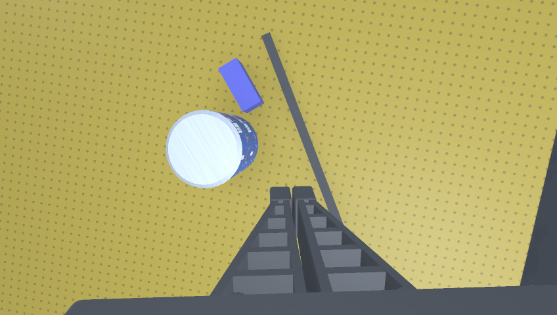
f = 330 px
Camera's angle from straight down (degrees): 7
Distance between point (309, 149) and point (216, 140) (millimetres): 137
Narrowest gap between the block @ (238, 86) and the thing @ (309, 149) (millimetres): 26
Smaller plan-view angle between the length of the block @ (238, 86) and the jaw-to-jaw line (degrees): 61
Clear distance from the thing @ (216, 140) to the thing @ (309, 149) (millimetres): 49
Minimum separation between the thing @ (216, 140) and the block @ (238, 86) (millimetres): 8
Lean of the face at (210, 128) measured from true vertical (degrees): 90
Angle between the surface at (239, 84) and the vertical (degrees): 90
